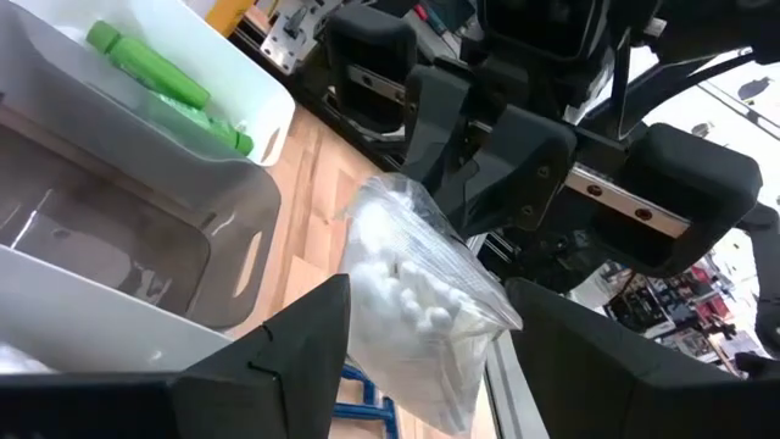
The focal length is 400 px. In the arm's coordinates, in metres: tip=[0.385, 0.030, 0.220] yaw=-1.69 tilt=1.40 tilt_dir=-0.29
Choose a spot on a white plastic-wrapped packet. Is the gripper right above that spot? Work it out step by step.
White plastic-wrapped packet: at (432, 309)
Spot straight below the gripper: (429, 292)
Gap right in the image ~ -0.002 m
Gap up in the image ~ -0.008 m
Image right, in the arm's axes = (cos(yaw), sin(yaw)) = (cos(-1.69), sin(-1.69)) = (-0.119, -0.993)
Image up, in the arm's axes = (-sin(yaw), cos(yaw)) = (0.993, -0.119)
Move = gap right * image right + gap up * image up = -0.002 * (-0.119, -0.993) + (-0.008) * (0.993, -0.119) = (-0.008, 0.003) m
Goal = tip + move = (0.385, 0.030) + (-0.008, 0.003) = (0.377, 0.033) m
Length of the move = sqrt((-0.008)**2 + 0.003**2) = 0.009 m
Lined up (within 0.02 m)? 0.009 < 0.02, so yes
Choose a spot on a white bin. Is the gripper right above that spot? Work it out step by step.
White bin: at (252, 103)
Spot straight below the gripper: (429, 292)
Gap right in the image ~ -0.080 m
Gap up in the image ~ 0.315 m
Image right, in the arm's axes = (cos(yaw), sin(yaw)) = (cos(-1.69), sin(-1.69)) = (-0.119, -0.993)
Image up, in the arm's axes = (-sin(yaw), cos(yaw)) = (0.993, -0.119)
Move = gap right * image right + gap up * image up = -0.080 * (-0.119, -0.993) + 0.315 * (0.993, -0.119) = (0.322, 0.042) m
Goal = tip + move = (0.385, 0.030) + (0.322, 0.042) = (0.707, 0.072) m
Length of the move = sqrt(0.322**2 + 0.042**2) = 0.325 m
Lined up (within 0.02 m)? 0.325 >= 0.02, so no
